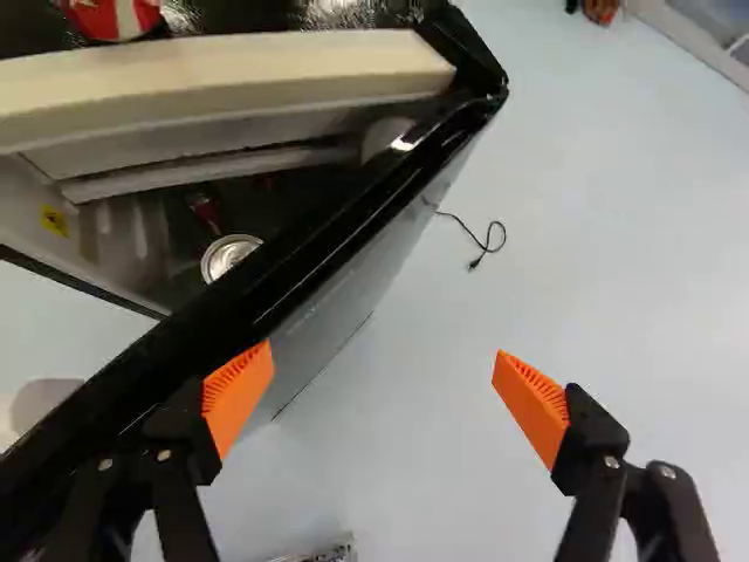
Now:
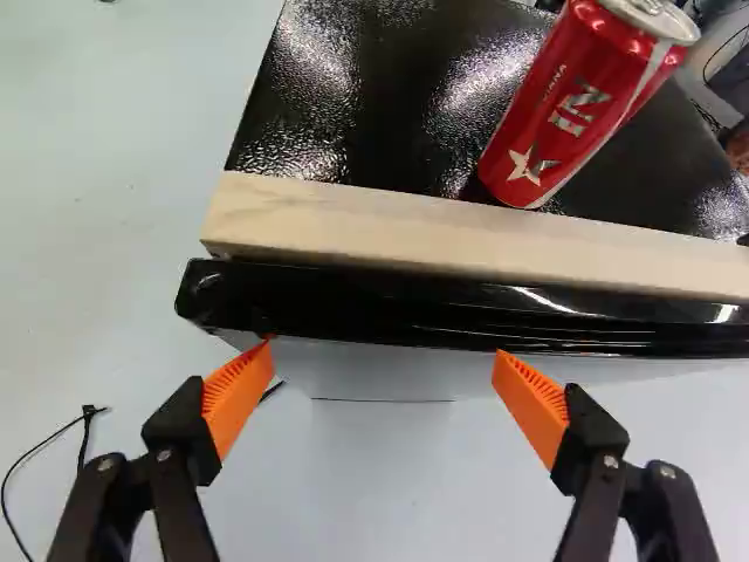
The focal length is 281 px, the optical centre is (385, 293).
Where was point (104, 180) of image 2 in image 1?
out of view
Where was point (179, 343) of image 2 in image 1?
[67, 355]
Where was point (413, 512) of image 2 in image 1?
[359, 415]
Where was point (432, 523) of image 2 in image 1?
[378, 417]
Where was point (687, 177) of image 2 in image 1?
out of view
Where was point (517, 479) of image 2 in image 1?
[444, 357]
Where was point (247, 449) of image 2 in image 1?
hidden
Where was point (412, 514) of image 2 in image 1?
[359, 417]
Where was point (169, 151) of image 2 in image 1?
out of view
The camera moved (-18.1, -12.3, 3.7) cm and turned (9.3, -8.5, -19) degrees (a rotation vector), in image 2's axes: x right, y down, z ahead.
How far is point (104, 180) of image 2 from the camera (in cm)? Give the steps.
Same point in image 1: out of view, so can't triangulate
Depth by eye ≈ 97.7 cm
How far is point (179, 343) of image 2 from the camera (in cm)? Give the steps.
Same point in image 1: (67, 355)
Lens distortion: too large to triangulate
Depth by eye ≈ 81.0 cm
